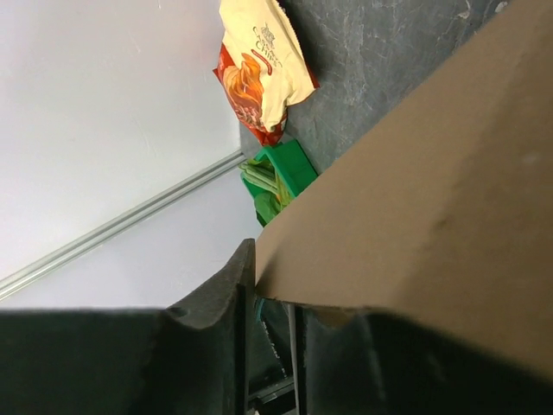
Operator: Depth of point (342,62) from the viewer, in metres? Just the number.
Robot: 0.378
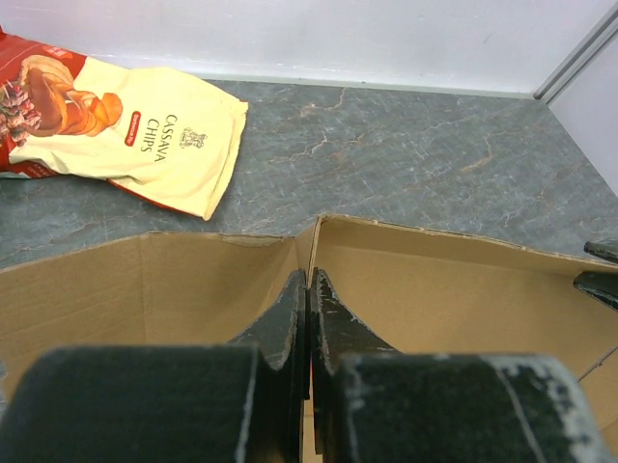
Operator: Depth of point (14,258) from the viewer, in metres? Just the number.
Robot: 0.316
